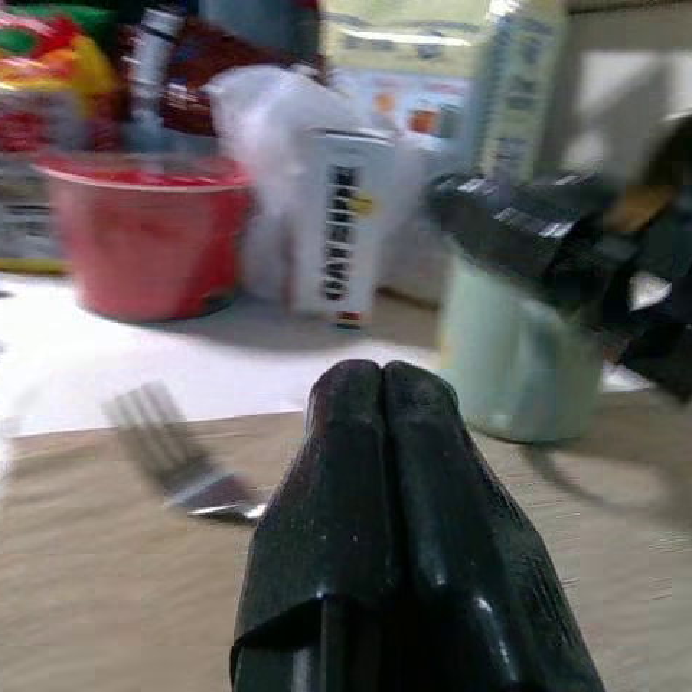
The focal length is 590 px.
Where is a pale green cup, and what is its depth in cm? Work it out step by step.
Location: (513, 362)
Opposite edges: (440, 330), (594, 407)
Apparent size = √((594 − 440)² + (407 − 330)²) = 172 px
Real size ≈ 7.6 cm
Distance = focal length × real size / apparent size = 590 × 7.6 / 172 = 26.1 cm
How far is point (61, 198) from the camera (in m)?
0.328
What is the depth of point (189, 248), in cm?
33.7
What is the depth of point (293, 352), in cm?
33.1
